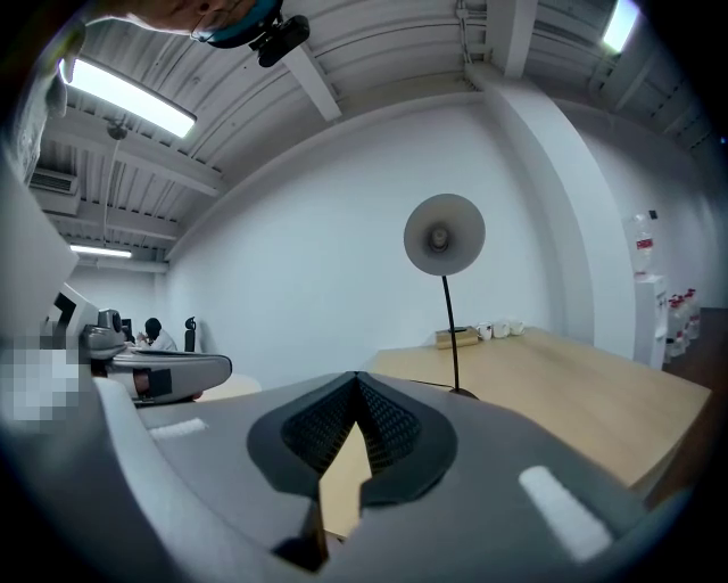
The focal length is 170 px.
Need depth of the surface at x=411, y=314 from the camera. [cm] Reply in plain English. The surface at x=411, y=314 is at a depth of 104.0 cm.
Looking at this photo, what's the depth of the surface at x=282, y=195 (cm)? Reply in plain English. In camera coordinates, the surface at x=282, y=195 has a depth of 138.2 cm.
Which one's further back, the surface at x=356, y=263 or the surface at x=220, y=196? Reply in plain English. Of the surface at x=356, y=263 and the surface at x=220, y=196, the one sitting further away is the surface at x=220, y=196.
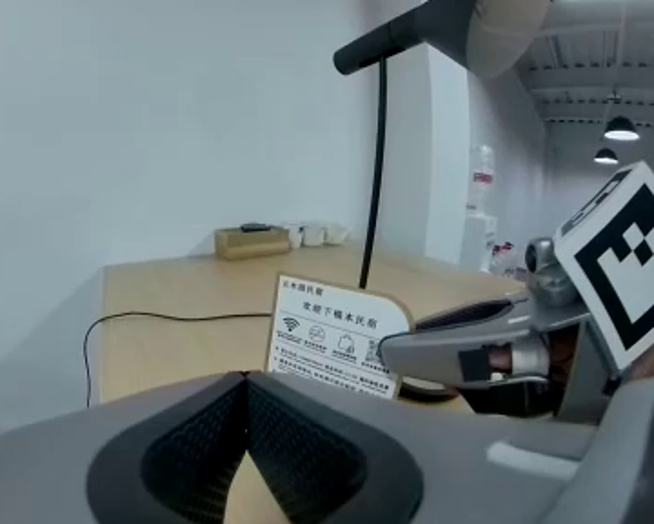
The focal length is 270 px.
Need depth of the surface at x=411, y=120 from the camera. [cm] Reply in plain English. The surface at x=411, y=120 is at a depth of 125.8 cm.
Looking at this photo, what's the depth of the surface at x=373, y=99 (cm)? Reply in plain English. In camera coordinates, the surface at x=373, y=99 has a depth of 124.8 cm.
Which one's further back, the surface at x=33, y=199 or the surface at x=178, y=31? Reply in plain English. Of the surface at x=33, y=199 and the surface at x=178, y=31, the one sitting further away is the surface at x=178, y=31.
